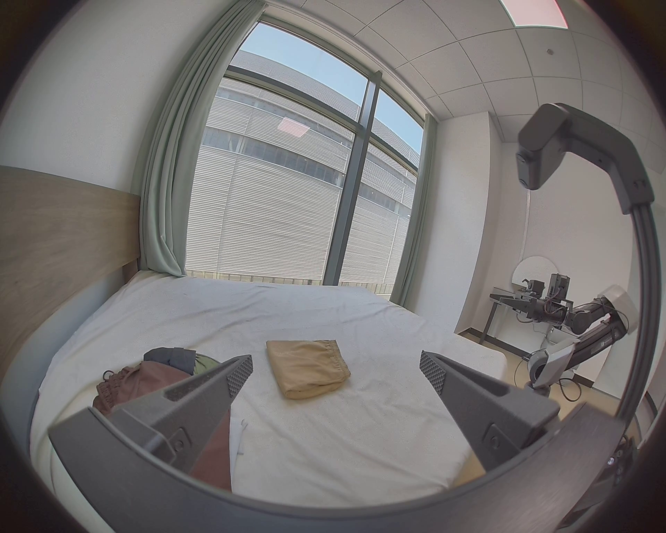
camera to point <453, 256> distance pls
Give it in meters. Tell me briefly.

Point <453, 256> has a depth from the camera of 1.837 meters.

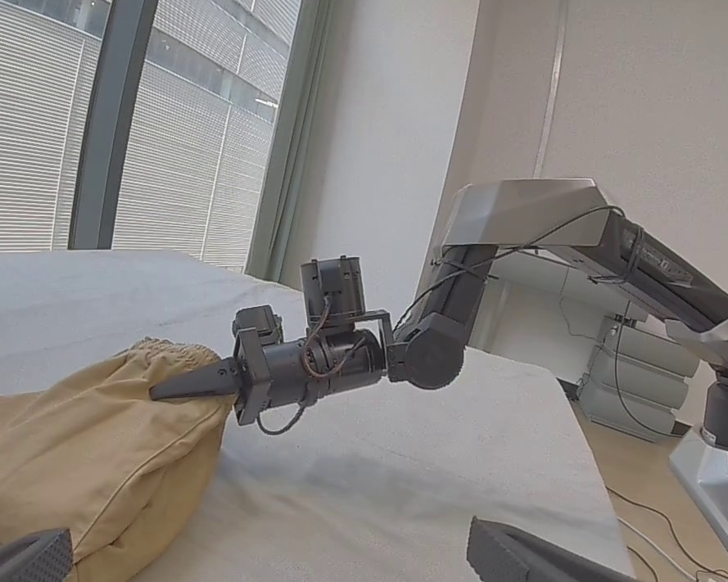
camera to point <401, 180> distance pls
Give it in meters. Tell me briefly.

Point <401, 180> has a depth from the camera of 2.128 meters.

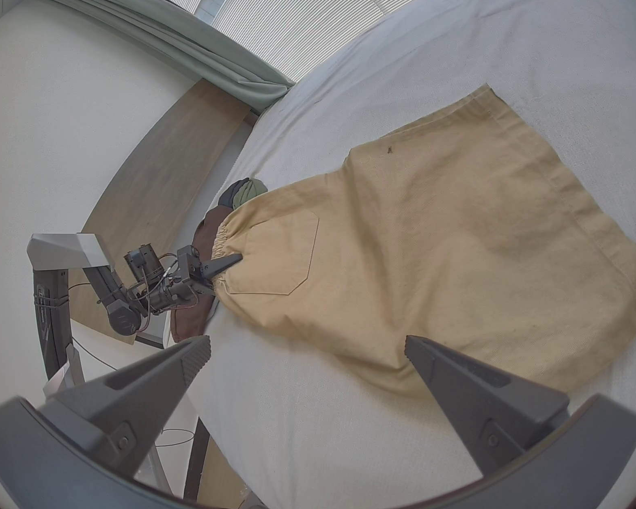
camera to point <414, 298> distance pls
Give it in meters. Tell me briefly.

Point <414, 298> has a depth from the camera of 0.153 meters.

